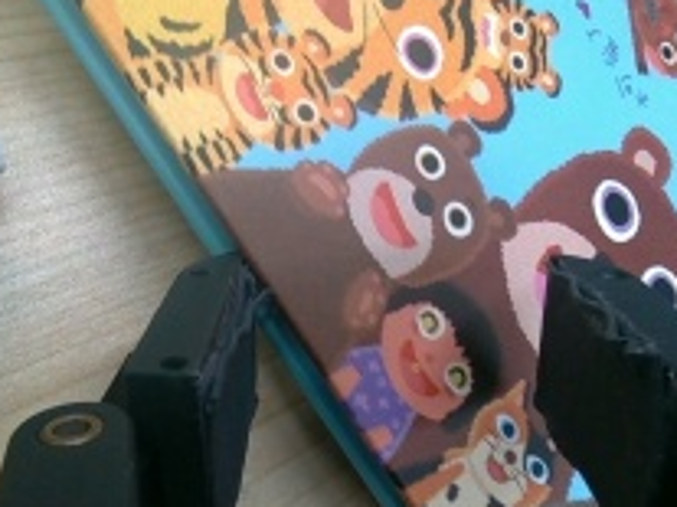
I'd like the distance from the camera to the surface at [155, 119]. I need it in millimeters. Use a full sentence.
Measured from the camera, the surface at [155, 119] is 94mm away.
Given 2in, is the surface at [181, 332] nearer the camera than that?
Nope
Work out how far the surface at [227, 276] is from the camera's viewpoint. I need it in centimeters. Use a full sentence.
The camera sees the surface at [227, 276] at a depth of 8.9cm.
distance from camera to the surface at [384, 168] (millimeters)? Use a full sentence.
The surface at [384, 168] sits 109mm from the camera.
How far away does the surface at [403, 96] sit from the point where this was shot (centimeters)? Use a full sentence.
The surface at [403, 96] lies at roughly 11.5cm from the camera.
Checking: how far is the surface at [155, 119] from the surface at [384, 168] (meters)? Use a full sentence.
The actual distance between the surface at [155, 119] and the surface at [384, 168] is close to 0.035m.
